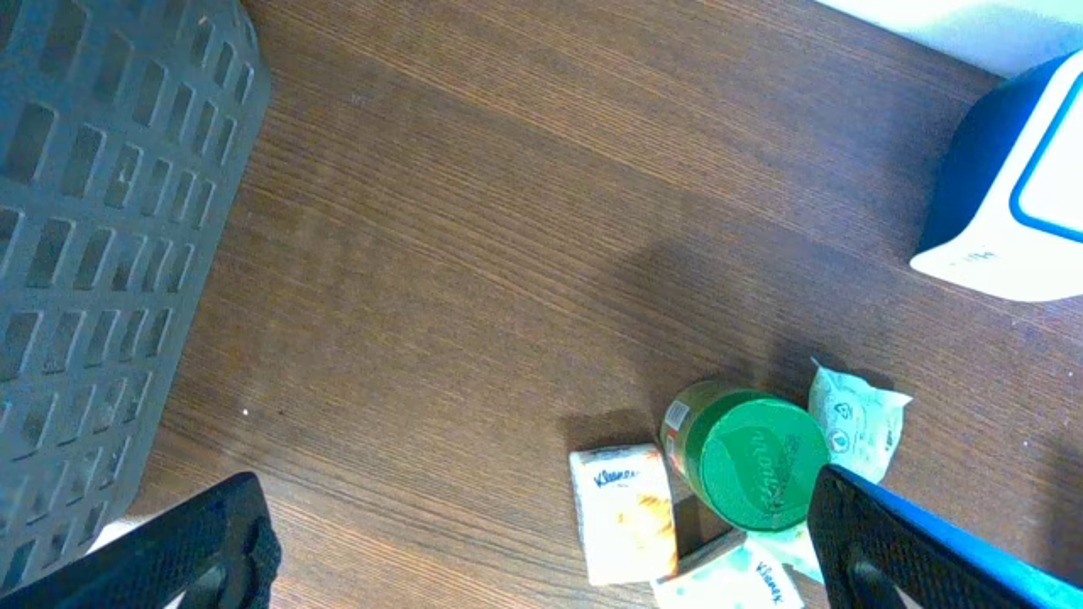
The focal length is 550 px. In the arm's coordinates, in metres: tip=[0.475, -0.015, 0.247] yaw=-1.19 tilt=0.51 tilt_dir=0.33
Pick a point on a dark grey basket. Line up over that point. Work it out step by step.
Dark grey basket: pixel (137, 82)
Going straight down, the gripper lands at: (531, 381)
Error right in the image: about -0.164 m
Error up in the image: about 0.133 m
Image right, in the arm's axes = (cos(yaw), sin(yaw)) = (cos(-1.19), sin(-1.19)) = (0.372, -0.928)
Image up, in the arm's axes = (-sin(yaw), cos(yaw)) = (0.928, 0.372)
Move = error right * image right + error up * image up = -0.164 * (0.372, -0.928) + 0.133 * (0.928, 0.372) = (0.062, 0.202) m
Target = tip + move = (0.475, -0.015) + (0.062, 0.202) = (0.537, 0.187) m
Length of the move = sqrt(0.062^2 + 0.202^2) = 0.211 m
Lined up before the move (within 0.02 m)? 0.211 >= 0.02, so no
